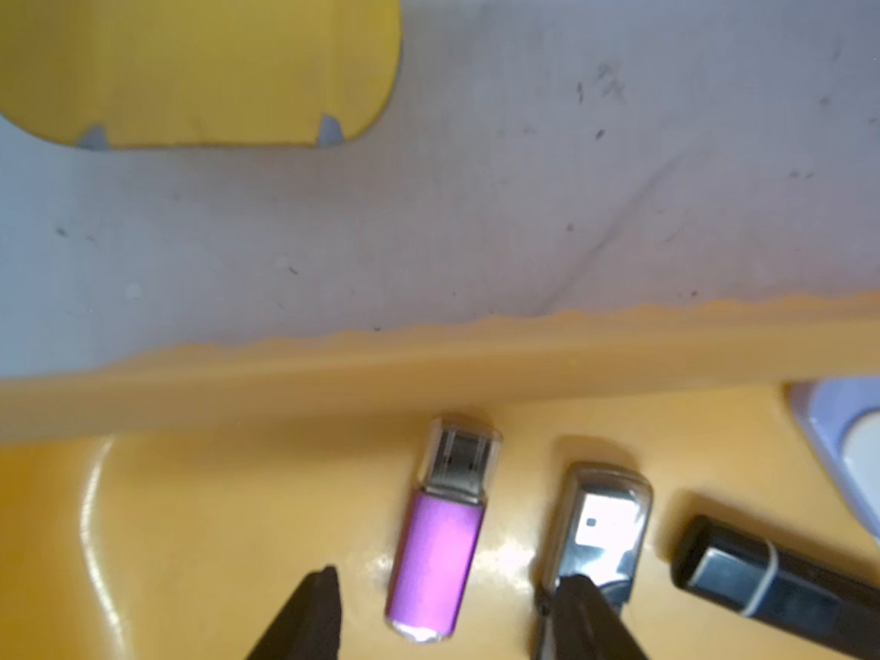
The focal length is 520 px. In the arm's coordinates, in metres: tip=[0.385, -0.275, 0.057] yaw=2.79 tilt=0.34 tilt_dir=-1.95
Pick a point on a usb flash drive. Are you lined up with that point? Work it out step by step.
Usb flash drive: at (448, 507)
Where the gripper would land: (453, 539)
Error right in the picture ≈ -0.001 m
Error up in the picture ≈ 0.007 m
Picture right, in the arm's axes = (cos(yaw), sin(yaw)) = (cos(2.79), sin(2.79)) = (-0.939, 0.344)
Picture up, in the arm's axes = (-sin(yaw), cos(yaw)) = (-0.344, -0.939)
Move = error right × picture right + error up × picture up = -0.001 × (-0.939, 0.344) + 0.007 × (-0.344, -0.939) = (-0.001, -0.007) m
New position = tip + move = (0.385, -0.275) + (-0.001, -0.007) = (0.384, -0.282) m
Length of the move = √((-0.001)² + (-0.007)²) = 0.007 m
Lined up (within 0.02 m)? 0.007 < 0.02, so yes
